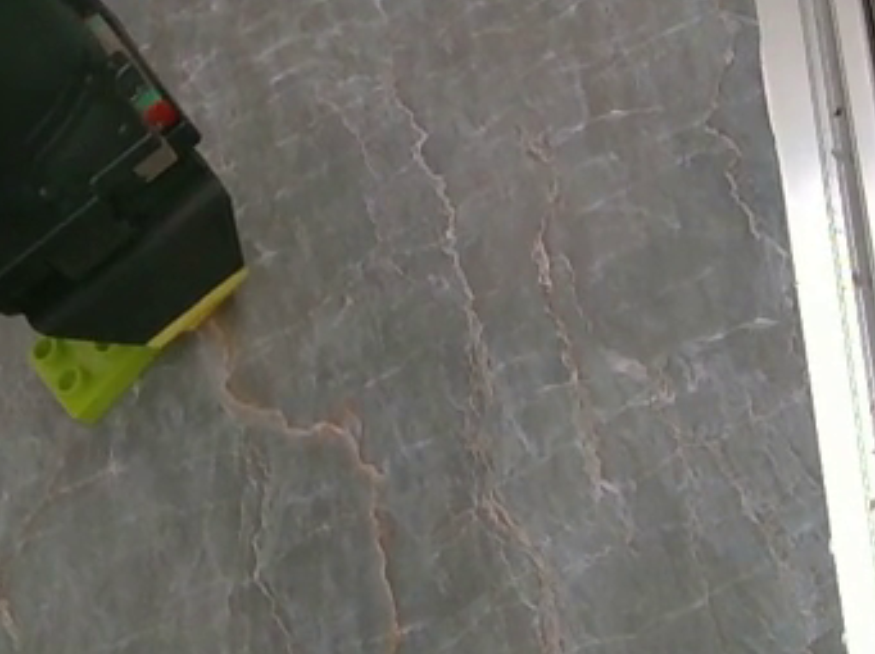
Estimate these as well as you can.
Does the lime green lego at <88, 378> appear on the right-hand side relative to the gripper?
no
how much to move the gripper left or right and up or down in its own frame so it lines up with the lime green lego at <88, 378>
11.6 cm left, then 10.6 cm down
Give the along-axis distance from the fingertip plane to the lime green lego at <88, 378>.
approximately 18.4 cm
